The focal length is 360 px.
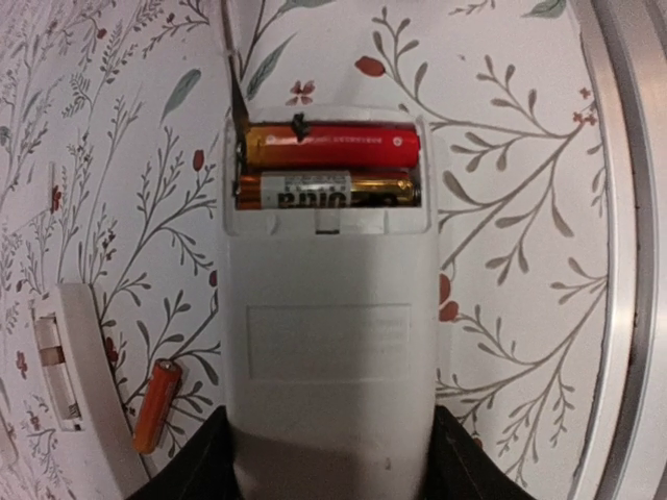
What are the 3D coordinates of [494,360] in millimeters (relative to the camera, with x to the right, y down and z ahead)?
(48, 34, 93)

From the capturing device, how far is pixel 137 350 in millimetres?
125

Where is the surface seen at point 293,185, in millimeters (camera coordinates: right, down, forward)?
(-9, -15, 86)

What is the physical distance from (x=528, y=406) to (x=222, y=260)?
3.81 inches

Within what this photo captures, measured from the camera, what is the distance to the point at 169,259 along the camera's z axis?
0.123 metres

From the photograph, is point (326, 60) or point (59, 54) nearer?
point (326, 60)

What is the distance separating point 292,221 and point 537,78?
0.303 ft

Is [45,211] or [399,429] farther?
[45,211]

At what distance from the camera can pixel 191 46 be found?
5.20 inches

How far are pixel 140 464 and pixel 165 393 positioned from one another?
4.4cm

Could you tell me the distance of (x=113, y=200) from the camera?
0.135 meters

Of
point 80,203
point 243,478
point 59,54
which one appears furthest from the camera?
point 59,54

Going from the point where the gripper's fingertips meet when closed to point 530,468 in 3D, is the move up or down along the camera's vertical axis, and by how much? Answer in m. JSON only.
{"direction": "down", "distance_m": 0.019}

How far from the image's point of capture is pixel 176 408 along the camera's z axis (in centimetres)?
11.8

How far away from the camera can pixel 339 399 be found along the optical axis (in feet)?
0.261

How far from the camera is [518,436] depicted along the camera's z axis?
0.088m

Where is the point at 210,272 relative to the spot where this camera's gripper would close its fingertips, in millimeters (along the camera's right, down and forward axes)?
(-42, -42, 25)

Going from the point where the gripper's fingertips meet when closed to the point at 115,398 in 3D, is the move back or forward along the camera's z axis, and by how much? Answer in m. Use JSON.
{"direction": "forward", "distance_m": 0.027}

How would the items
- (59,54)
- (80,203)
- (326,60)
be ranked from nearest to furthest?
(326,60) → (80,203) → (59,54)

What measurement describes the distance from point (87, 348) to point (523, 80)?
19.0cm

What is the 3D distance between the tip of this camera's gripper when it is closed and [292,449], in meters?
0.018

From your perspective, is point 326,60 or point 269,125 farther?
point 326,60

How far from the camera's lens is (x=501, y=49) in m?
0.099

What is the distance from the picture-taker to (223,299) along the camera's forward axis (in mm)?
83

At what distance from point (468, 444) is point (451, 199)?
67mm

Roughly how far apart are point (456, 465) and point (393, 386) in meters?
0.024

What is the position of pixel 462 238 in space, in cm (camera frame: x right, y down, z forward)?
(3.8, -0.2, 9.8)
